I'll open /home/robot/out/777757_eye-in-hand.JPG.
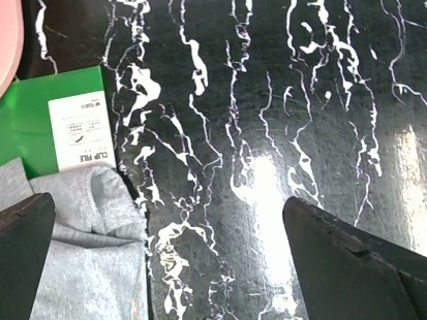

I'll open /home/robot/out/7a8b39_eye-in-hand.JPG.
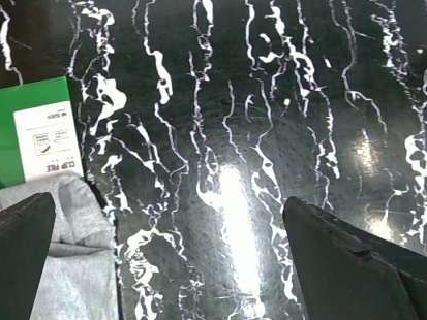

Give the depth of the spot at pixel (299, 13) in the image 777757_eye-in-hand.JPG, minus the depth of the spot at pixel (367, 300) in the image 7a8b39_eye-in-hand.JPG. 29.3cm.
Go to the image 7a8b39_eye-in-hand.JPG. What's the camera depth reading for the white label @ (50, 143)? 35.1cm.
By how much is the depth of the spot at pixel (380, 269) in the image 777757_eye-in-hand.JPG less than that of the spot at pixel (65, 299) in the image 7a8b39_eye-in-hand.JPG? 22.1cm.
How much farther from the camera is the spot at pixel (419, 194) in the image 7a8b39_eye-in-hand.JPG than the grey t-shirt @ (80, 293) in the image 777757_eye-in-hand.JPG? 11.5cm.
